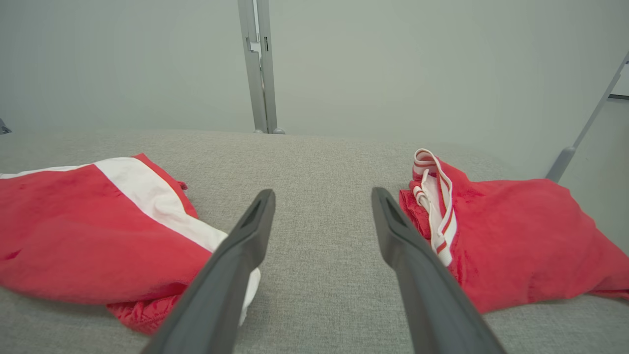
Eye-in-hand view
Determine the distance from the garment at [89, 225] to the spot at pixel [288, 329].
Answer: 0.18 m
Find the depth of the spot at pixel [337, 142].
Answer: 0.43 m
What's the camera depth reading for the garment at [89, 225]?
Answer: 0.19 m
Depth reading at the spot at pixel [554, 132]?
Answer: 0.71 m
Work out how far the spot at pixel [100, 145] is from the camera's viewpoint.
Answer: 0.40 m
